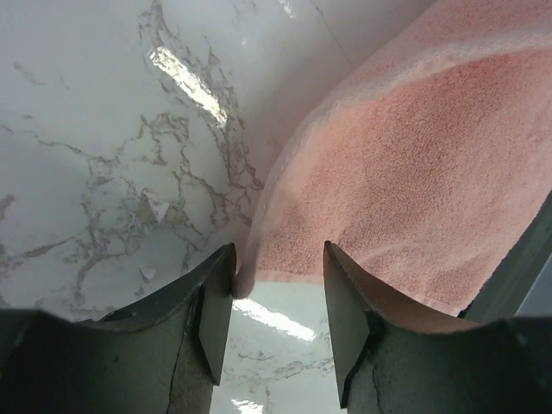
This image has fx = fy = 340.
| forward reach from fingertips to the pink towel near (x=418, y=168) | 4.9 cm |
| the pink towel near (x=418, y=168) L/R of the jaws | right |
